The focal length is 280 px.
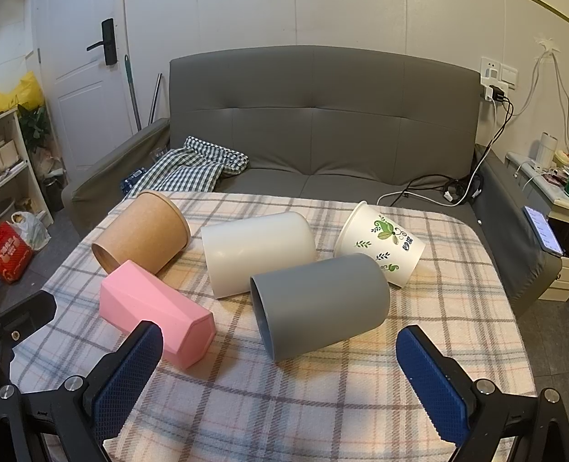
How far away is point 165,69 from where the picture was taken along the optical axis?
1005mm

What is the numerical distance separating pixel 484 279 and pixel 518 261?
0.405m

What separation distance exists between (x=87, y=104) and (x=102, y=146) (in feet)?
0.918

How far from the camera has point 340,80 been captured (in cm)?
81.1

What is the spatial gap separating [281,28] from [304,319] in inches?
40.31

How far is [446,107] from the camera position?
2.448ft

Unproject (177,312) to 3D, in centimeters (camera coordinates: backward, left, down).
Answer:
(-19.3, 8.0, 6.1)

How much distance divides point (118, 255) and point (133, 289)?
5.2cm

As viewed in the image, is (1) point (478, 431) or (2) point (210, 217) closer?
(1) point (478, 431)

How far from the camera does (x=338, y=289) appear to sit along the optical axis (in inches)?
7.83

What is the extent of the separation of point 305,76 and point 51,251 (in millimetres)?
1516

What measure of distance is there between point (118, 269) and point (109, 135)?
1451 mm

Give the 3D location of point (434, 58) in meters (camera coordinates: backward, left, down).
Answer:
(-0.747, -0.524, -0.612)

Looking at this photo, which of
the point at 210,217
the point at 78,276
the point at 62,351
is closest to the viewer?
the point at 62,351

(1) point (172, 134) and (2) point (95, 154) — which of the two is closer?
(1) point (172, 134)

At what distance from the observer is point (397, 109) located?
0.802 metres

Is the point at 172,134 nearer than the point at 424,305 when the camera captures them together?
No

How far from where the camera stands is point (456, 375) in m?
0.066

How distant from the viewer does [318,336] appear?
19.1cm

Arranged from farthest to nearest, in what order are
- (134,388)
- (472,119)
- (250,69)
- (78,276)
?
(250,69) > (472,119) > (78,276) > (134,388)

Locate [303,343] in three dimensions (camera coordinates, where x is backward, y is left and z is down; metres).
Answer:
(-0.188, -0.014, 0.080)

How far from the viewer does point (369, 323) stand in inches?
8.08

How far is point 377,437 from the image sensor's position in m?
0.157
